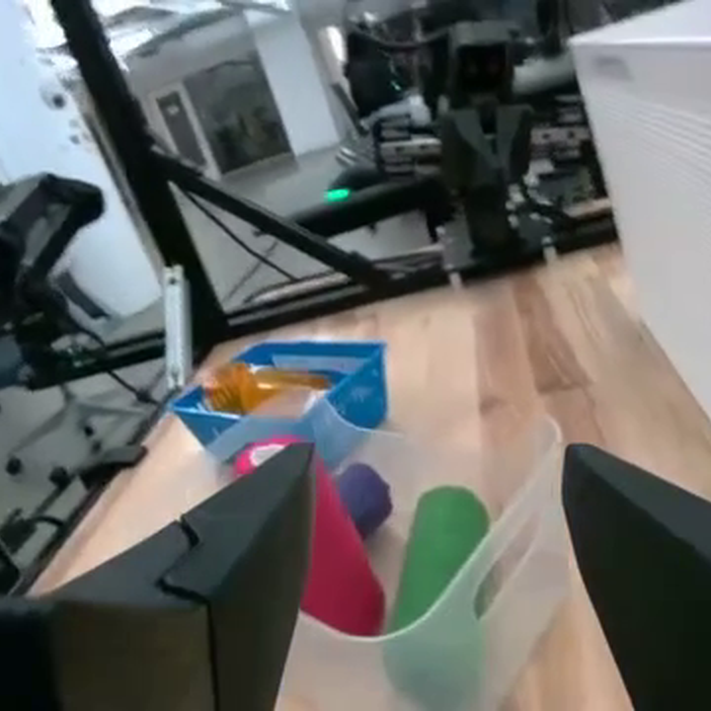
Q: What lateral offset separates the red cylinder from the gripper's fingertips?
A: 2.8 cm to the left
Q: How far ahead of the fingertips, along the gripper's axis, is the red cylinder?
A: 13.3 cm
